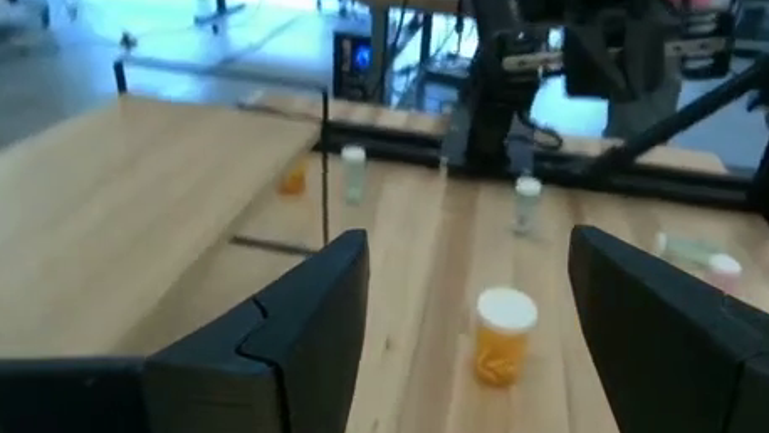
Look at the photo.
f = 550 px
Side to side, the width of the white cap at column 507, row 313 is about 4 cm.
